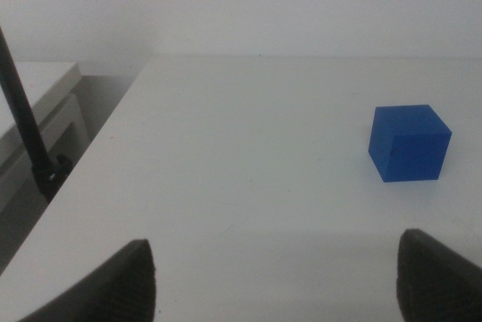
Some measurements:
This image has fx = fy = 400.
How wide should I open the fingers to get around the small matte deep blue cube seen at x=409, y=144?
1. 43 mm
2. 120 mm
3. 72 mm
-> 3
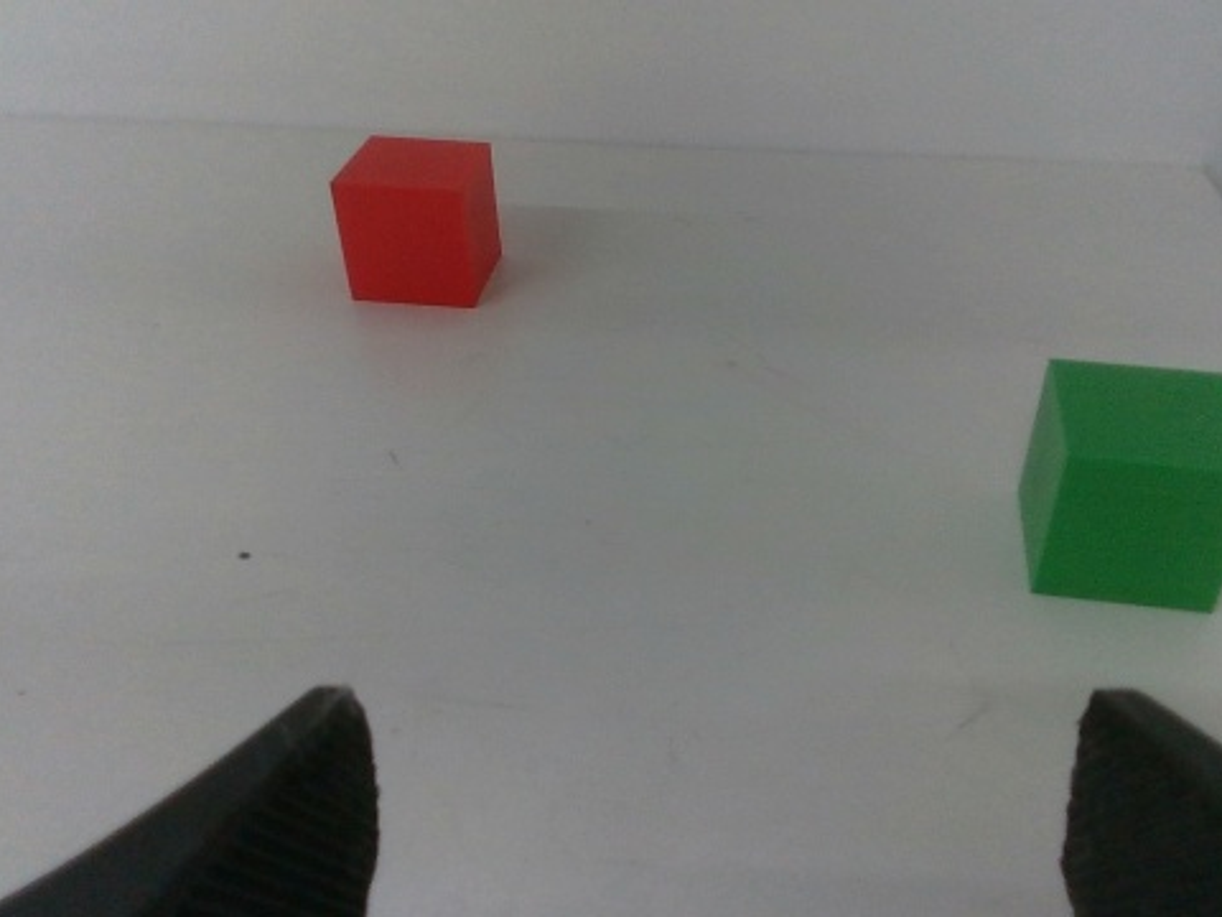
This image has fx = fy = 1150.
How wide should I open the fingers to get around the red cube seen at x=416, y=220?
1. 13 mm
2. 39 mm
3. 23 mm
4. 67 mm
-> 4
